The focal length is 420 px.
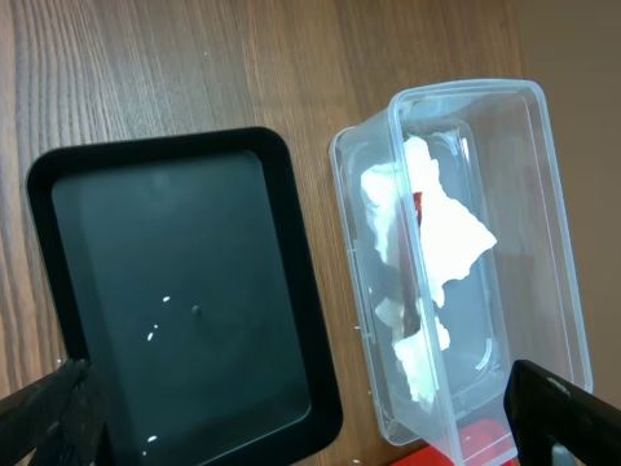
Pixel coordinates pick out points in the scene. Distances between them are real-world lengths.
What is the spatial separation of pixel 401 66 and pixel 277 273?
264 millimetres

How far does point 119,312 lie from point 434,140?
355 millimetres

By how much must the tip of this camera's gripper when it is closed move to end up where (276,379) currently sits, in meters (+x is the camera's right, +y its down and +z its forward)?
(-0.029, 0.097, 0.278)

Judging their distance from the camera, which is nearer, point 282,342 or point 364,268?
point 282,342

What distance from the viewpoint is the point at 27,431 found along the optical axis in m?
0.070

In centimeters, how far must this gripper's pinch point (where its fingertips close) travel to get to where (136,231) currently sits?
27.0

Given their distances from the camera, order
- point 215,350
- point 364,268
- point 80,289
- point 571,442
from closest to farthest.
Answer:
point 571,442 < point 80,289 < point 215,350 < point 364,268

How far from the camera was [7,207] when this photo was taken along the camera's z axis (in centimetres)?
29.1

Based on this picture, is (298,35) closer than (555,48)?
Yes

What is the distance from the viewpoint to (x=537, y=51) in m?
0.523

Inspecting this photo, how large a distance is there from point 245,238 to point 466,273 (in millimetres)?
245

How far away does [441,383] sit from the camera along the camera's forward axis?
329 millimetres

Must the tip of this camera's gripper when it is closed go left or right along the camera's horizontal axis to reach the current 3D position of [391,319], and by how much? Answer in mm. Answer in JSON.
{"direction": "right", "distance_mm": 79}

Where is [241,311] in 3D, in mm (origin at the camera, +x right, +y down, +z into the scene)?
(-60, 68, 362)

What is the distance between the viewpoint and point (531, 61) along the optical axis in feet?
1.752

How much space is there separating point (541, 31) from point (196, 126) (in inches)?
17.46

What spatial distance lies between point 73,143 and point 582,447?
1.134 ft

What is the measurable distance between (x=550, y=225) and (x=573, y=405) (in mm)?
395

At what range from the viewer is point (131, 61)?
1.093ft

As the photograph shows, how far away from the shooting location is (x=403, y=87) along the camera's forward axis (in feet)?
1.493

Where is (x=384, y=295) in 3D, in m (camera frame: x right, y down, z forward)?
(0.072, 0.061, 0.406)

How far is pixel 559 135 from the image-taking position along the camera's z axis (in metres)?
0.521

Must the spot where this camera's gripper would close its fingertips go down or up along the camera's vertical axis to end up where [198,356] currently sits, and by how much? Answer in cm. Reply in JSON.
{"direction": "down", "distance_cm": 6.8}

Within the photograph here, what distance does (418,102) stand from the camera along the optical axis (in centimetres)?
35.4

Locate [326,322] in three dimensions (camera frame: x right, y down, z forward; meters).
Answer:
(0.015, 0.085, 0.399)

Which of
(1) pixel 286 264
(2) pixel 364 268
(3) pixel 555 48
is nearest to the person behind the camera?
(1) pixel 286 264

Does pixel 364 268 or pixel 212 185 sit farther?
pixel 364 268
